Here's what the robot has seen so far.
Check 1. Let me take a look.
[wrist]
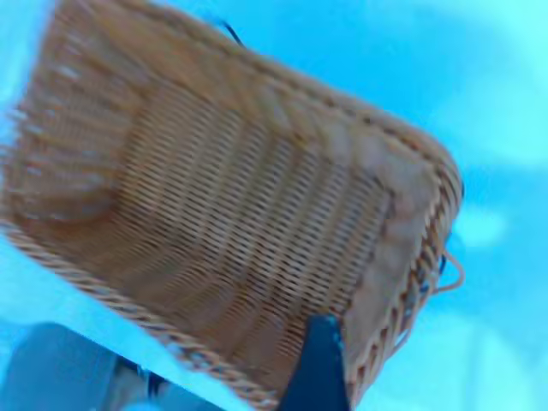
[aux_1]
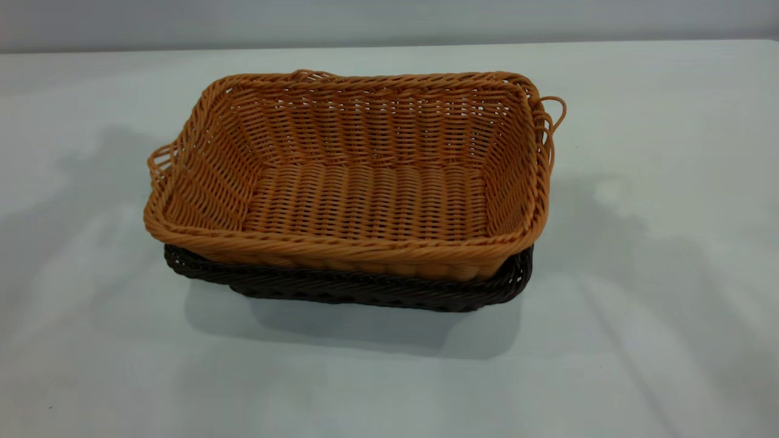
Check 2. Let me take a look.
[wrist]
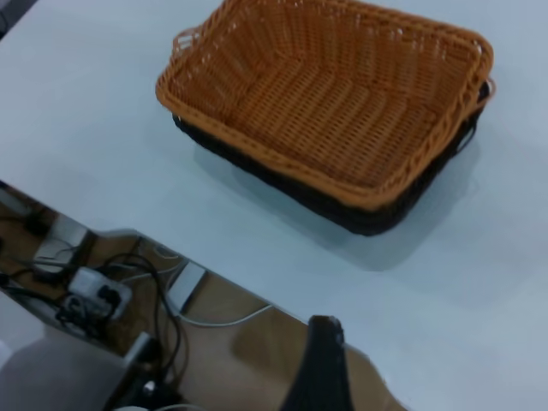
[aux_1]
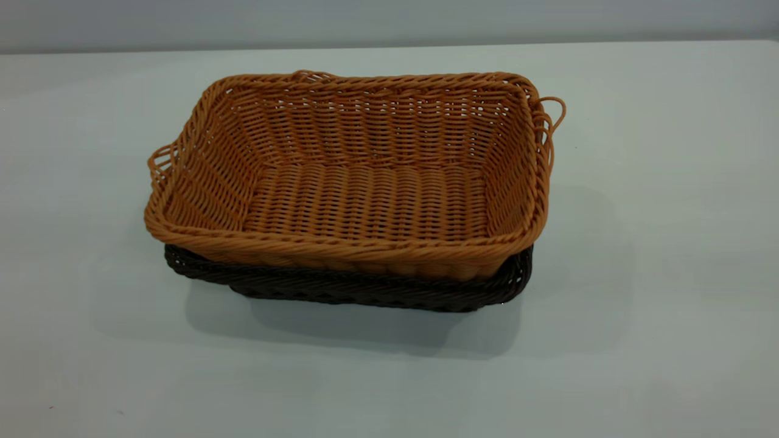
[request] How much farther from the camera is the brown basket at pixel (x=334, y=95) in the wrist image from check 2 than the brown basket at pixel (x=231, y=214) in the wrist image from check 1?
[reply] 167 millimetres
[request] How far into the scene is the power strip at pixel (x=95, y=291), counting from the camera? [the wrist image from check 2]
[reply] 1567 millimetres
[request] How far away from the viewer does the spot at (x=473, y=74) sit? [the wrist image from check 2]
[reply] 456 millimetres
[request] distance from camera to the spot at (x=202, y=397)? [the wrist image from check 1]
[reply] 502 millimetres
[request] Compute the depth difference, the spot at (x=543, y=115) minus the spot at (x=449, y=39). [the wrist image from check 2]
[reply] 97 millimetres
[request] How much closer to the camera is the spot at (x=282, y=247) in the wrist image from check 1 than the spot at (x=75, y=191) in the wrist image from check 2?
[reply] 271 millimetres
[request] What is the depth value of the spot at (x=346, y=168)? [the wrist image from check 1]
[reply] 407 millimetres
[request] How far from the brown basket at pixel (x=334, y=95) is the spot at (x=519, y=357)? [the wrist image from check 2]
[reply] 515 millimetres
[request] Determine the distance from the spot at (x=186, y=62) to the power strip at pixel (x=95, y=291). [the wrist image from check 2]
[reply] 1149 millimetres
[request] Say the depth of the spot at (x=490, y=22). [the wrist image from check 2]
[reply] 658 millimetres
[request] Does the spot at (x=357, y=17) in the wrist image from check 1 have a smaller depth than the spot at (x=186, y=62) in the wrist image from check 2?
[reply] Yes
